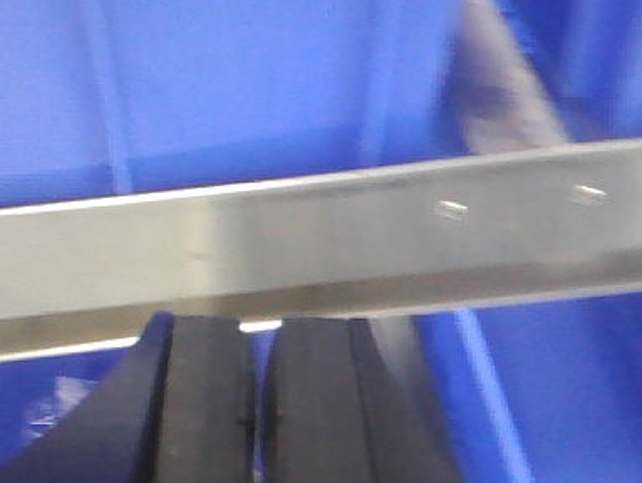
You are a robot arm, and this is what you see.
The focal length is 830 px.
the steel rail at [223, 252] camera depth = 0.34m
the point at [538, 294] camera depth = 0.41m
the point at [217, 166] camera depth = 0.32m
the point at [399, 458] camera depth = 0.09m
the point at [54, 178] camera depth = 0.31m
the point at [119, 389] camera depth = 0.10m
